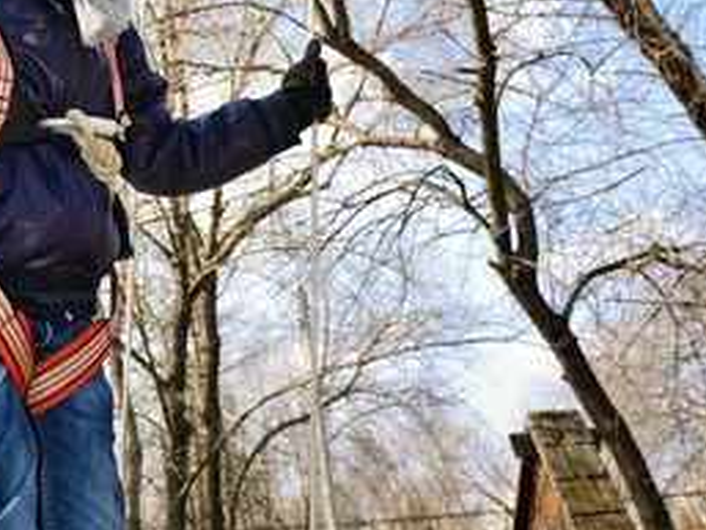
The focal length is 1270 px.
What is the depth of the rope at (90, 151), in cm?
230.5
